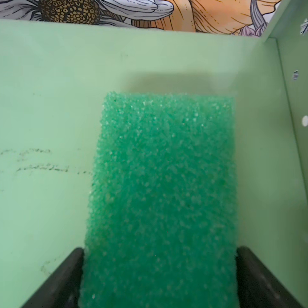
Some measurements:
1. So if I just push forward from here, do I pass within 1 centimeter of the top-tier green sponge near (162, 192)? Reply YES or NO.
NO
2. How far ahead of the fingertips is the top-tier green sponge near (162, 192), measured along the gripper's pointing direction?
0.4 inches
